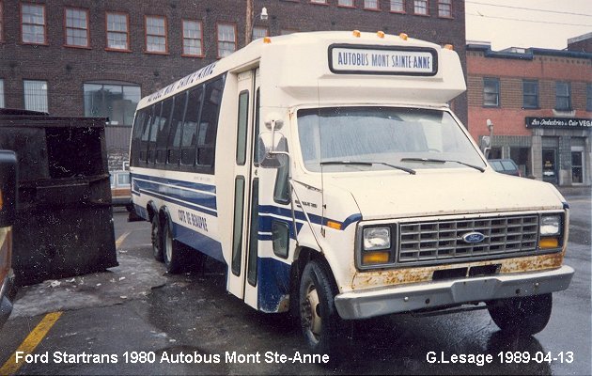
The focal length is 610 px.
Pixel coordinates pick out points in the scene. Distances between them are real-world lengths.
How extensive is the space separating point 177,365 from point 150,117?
21.4ft

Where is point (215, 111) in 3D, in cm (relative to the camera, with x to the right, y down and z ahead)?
(-94, -90, 717)

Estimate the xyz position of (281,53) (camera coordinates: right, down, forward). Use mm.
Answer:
(-133, -1230, 5578)

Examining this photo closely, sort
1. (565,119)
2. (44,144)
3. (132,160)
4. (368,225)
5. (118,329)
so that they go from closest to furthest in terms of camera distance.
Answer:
1. (368,225)
2. (118,329)
3. (44,144)
4. (132,160)
5. (565,119)

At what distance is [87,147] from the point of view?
9000mm

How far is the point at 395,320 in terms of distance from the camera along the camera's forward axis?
6.44 meters

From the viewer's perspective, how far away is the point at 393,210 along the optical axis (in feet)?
14.6

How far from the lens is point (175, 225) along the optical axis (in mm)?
9180

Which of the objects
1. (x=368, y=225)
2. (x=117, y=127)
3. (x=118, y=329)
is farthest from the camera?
(x=117, y=127)

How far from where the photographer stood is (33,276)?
844cm

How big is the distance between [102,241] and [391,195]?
5.62m

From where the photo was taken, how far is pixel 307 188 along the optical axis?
5.03m

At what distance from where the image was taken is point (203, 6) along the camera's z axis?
30.5 m

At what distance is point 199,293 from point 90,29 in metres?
23.8

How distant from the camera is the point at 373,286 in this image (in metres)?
4.48

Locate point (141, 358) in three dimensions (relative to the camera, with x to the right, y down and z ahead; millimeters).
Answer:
(-1362, 1503, 5391)

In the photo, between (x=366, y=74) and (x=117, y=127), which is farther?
(x=117, y=127)

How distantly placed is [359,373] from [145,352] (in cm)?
202

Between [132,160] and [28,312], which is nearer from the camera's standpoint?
[28,312]

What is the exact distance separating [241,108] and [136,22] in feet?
81.9

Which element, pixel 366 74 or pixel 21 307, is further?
pixel 21 307

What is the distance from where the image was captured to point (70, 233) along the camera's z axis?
8594 millimetres

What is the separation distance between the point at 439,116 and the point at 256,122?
1.81 meters
